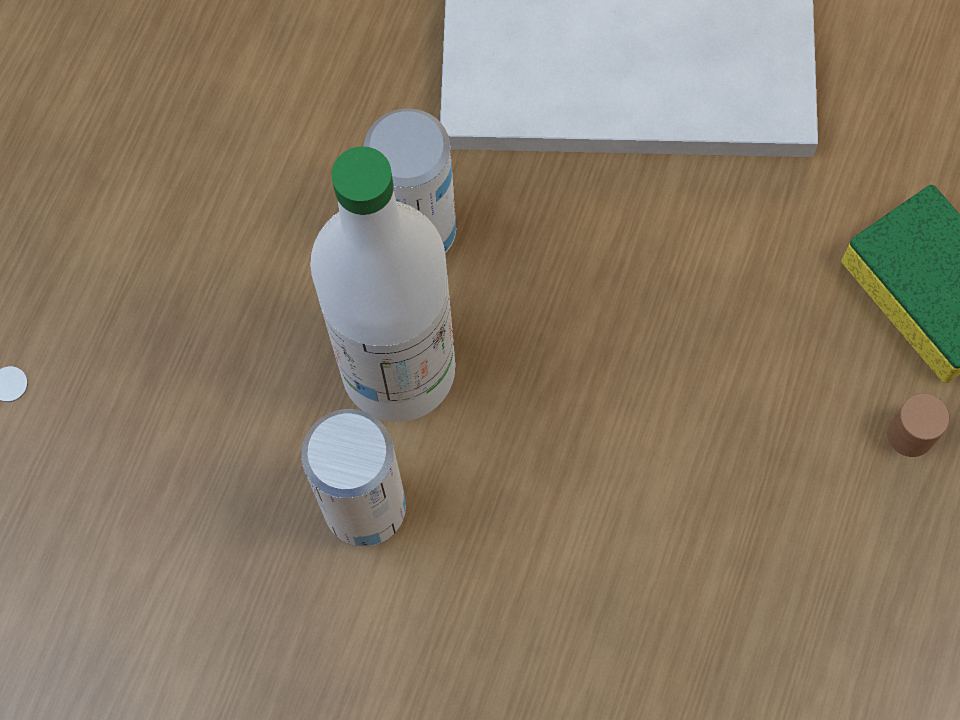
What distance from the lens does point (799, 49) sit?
3.900 ft

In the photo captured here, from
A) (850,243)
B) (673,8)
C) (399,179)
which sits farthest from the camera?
(673,8)

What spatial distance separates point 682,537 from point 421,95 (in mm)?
361

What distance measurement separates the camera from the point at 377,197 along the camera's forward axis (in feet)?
2.800

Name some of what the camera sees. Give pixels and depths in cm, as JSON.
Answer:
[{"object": "sponge", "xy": [916, 275], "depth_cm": 111.7}, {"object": "cylinder", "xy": [918, 424], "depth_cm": 108.0}]

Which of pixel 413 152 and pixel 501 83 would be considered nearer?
pixel 413 152

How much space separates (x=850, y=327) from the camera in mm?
1145

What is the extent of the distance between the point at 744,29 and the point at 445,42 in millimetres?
208

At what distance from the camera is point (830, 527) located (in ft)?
3.613

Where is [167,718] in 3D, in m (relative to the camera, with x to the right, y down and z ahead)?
(-0.194, 0.223, 1.069)

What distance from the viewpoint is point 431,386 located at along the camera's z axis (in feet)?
3.565

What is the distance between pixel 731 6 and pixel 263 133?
33.9 cm

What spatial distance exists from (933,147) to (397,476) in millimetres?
452

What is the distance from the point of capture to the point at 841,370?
1136 millimetres

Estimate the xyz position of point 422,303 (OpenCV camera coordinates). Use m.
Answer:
(-0.032, -0.031, 0.954)

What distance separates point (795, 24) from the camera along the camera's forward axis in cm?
119.5

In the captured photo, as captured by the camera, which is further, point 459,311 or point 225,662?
point 459,311

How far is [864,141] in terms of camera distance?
118.9 cm
